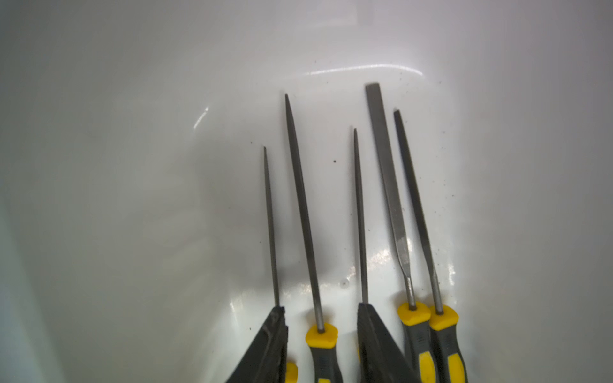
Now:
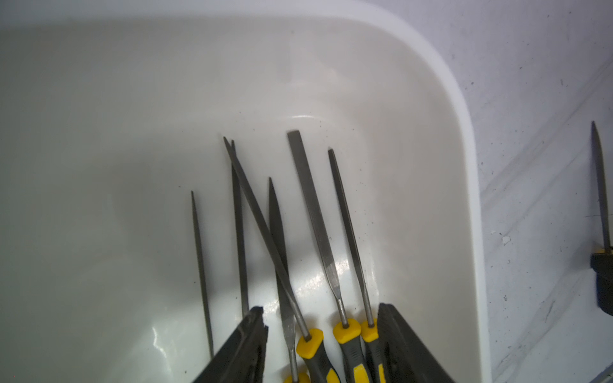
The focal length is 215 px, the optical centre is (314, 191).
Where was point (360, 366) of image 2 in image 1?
[427, 353]
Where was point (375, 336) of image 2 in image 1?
[446, 324]
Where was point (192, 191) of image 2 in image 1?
[265, 146]
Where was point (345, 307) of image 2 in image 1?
[413, 288]
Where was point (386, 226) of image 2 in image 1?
[470, 200]
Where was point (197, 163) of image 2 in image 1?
[269, 117]
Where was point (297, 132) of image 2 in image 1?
[376, 85]
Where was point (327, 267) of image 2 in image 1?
[397, 241]
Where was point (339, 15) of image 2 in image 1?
out of view
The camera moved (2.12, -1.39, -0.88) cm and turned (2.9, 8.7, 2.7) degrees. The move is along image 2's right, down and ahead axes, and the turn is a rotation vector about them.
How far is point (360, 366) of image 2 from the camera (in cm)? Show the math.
Same point in image 1: (427, 353)
Lens distortion: small, but non-square pixels can throw off triangulation
Estimated depth ≈ 13.8 cm
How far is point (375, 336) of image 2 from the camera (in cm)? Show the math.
Same point in image 1: (446, 324)
Lens distortion: small, but non-square pixels can throw off triangulation
Estimated depth ≈ 14.0 cm
